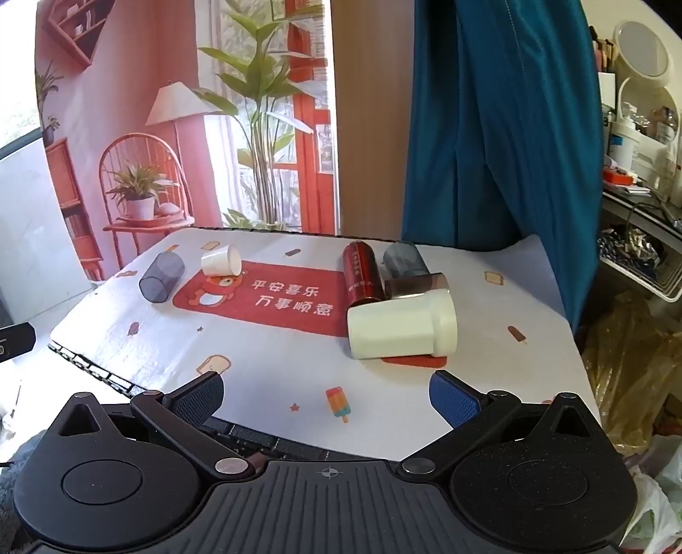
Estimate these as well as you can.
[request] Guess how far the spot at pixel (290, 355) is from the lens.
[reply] Somewhere near 446 millimeters.
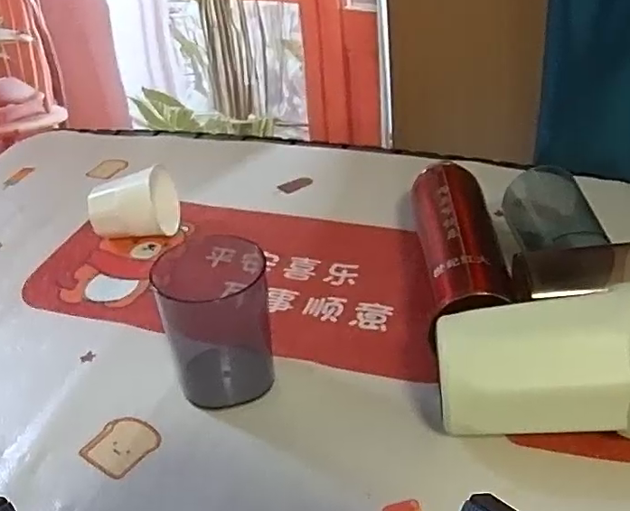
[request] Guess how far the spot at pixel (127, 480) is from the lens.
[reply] Somewhere near 375 millimeters.
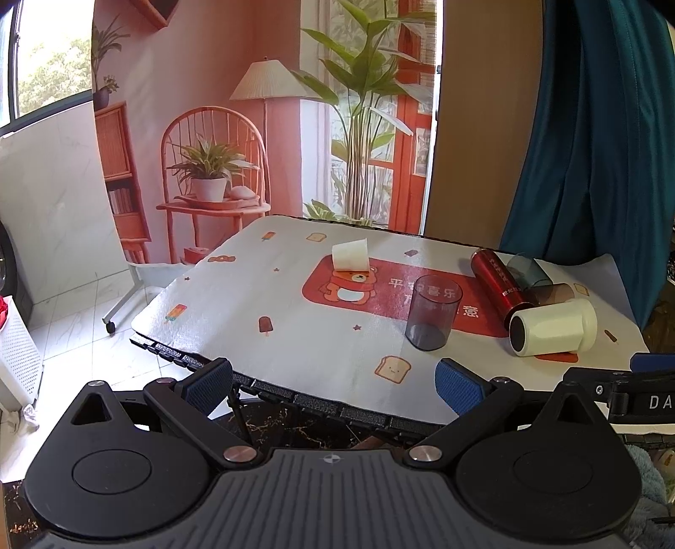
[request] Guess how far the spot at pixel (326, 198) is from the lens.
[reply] Somewhere near 973 millimeters.
